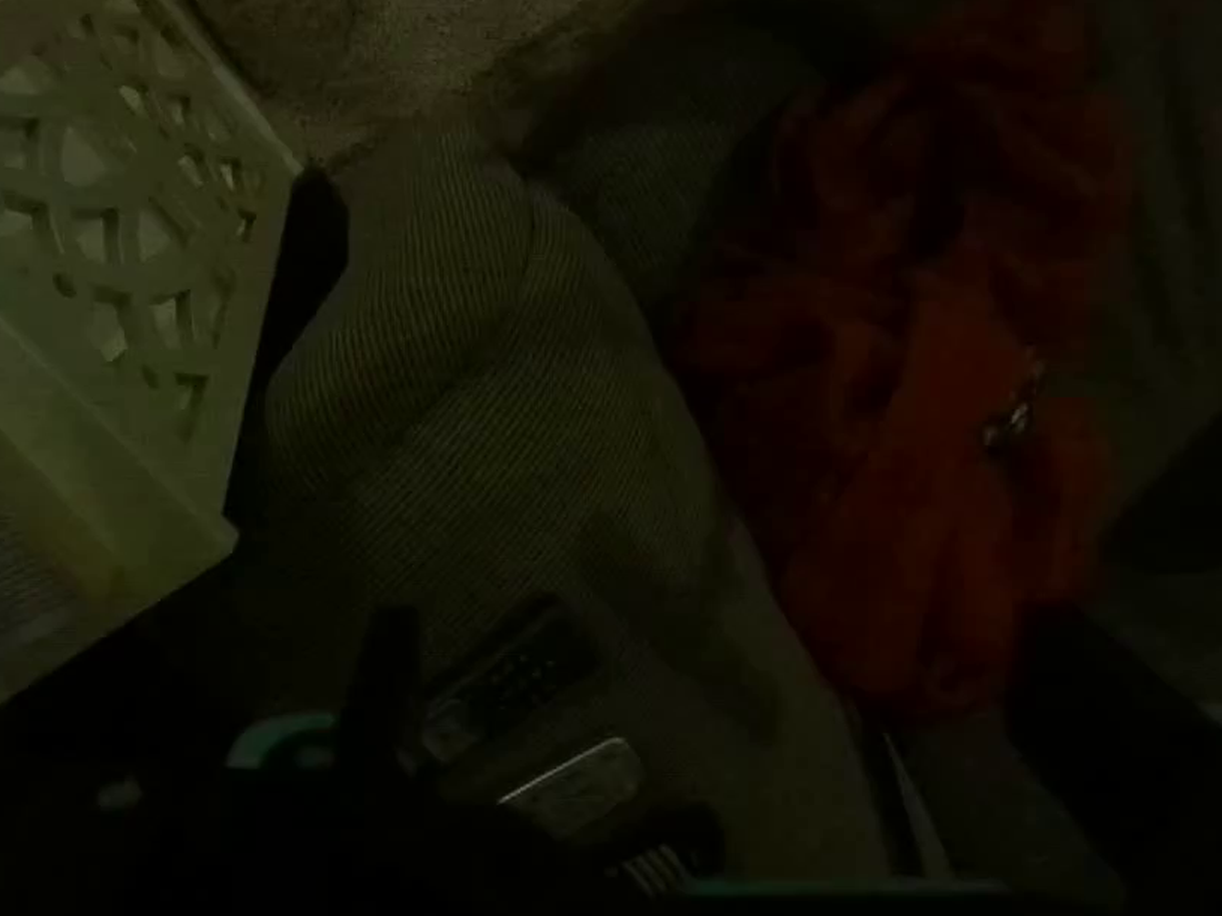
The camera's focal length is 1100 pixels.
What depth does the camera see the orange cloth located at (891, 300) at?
0.751 m
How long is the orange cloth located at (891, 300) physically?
0.463 m
